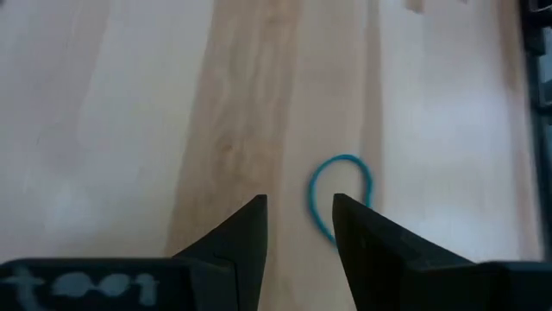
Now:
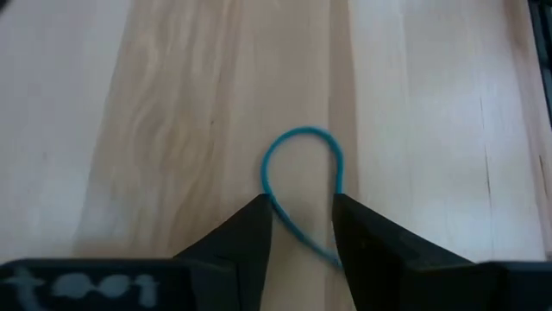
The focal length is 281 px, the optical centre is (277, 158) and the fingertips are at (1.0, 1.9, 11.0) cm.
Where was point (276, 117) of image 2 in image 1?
[321, 146]
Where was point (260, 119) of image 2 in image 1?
[308, 147]
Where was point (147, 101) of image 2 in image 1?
[220, 126]
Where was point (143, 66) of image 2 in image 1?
[217, 96]
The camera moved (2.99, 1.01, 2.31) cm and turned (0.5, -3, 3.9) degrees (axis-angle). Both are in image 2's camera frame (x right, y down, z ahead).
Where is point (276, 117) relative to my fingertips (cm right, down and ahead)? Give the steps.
Match in image 1: (321, 146)
Lens distortion: small
Corrected for the turn = (321, 146) rotated by (-0.5, 3, -3.9) degrees = (335, 145)
Parallax in x = 335 − 276 = 59 px
Pixels from centre = 335 − 277 = 58 px
Depth = (focal length × move right − pixels from centre × move ahead) / parallax = (281 × 2.99 − 58 × 2.31) / 59 = (840.19 − 133.98) / 59 = 706.21 / 59 = 12.0 cm
Right of the camera = (x − centre x) × depth / focal length = (276 − 277) × 12.0 / 281 = 0.0 cm
Down from the camera = (y − centre y) × depth / focal length = (117 − 158) × 12.0 / 281 = -1.8 cm
From the fingertips = (right, down, depth) − fingertips = (0.0, -1.8, 12.0) − (1.0, 1.9, 11.0) = (-1.0, -3.7, 1.0) cm
Would the fingertips close on that exact spot? no
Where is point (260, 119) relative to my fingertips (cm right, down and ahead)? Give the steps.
Match in image 1: (308, 147)
Lens distortion: small
Corrected for the turn = (308, 147) rotated by (-0.5, 3, -3.9) degrees = (322, 147)
Parallax in x = 322 − 260 = 62 px
Pixels from centre = 322 − 277 = 45 px
Depth = (focal length × move right − pixels from centre × move ahead) / parallax = (281 × 2.99 − 45 × 2.31) / 62 = (840.19 − 103.95) / 62 = 736.24 / 62 = 11.9 cm
Right of the camera = (x − centre x) × depth / focal length = (260 − 277) × 11.9 / 281 = -0.7 cm
Down from the camera = (y − centre y) × depth / focal length = (119 − 158) × 11.9 / 281 = -1.7 cm
From the fingertips = (right, down, depth) − fingertips = (-0.7, -1.7, 11.9) − (1.0, 1.9, 11.0) = (-1.7, -3.6, 0.9) cm
Would the fingertips close on that exact spot? no
